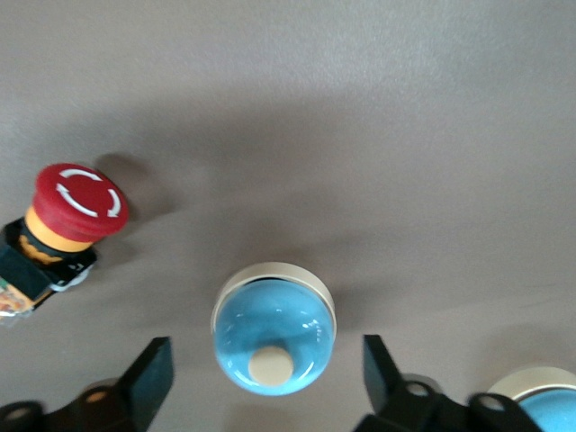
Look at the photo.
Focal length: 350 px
- Along the viewing direction, how far away is the point at column 145, row 183?
- approximately 167 mm
- Estimate how far from the lens the red emergency-stop button at column 67, row 220 is.
- approximately 138 mm
- What is the distance between the camera and the blue bell at column 272, row 328?
- approximately 155 mm
- Estimate how far the red emergency-stop button at column 67, row 220 lies from the blue bell at column 272, row 328 in the physical scene.
- approximately 96 mm
- What distance is the point at column 470, row 338 from the camera at?
- approximately 192 mm
- Hey, which is nearer the camera, the point at column 125, row 332 or the point at column 49, row 142?
- the point at column 49, row 142
- How far is the point at column 470, row 338 from the point at column 125, row 332?
- approximately 193 mm
